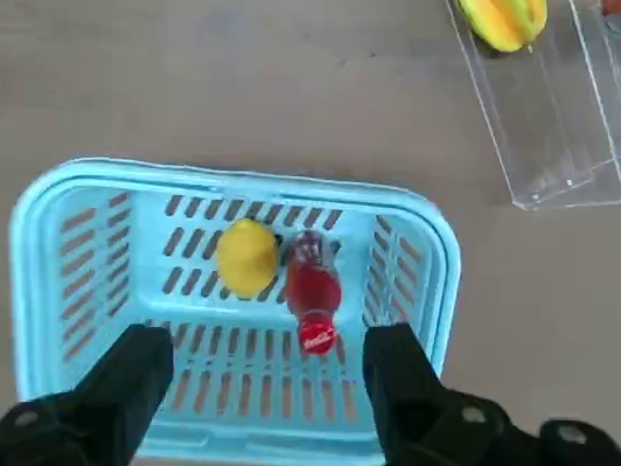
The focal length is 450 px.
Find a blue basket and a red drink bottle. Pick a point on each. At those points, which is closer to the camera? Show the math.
Blue basket: at (28, 257), depth ≈ 31.9 cm
Red drink bottle: at (312, 293), depth ≈ 37.1 cm
Depths: 31.9 < 37.1
Answer: blue basket
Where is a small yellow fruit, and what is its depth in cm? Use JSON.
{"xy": [248, 257], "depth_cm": 44.9}
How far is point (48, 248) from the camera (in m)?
0.332
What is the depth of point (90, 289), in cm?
40.2
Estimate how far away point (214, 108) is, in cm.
47.5
